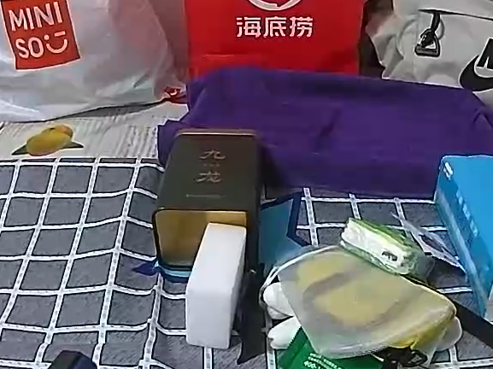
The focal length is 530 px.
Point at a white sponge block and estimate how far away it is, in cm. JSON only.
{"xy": [218, 284], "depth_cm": 33.0}
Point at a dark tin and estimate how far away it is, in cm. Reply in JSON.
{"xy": [207, 195], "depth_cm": 39.3}
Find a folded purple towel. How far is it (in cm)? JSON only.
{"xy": [342, 122], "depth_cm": 61.6}
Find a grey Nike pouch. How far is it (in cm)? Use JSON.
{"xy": [487, 45], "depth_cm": 64.3}
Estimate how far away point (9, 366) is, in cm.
31.2
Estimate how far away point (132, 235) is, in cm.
43.0
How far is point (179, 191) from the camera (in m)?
0.394
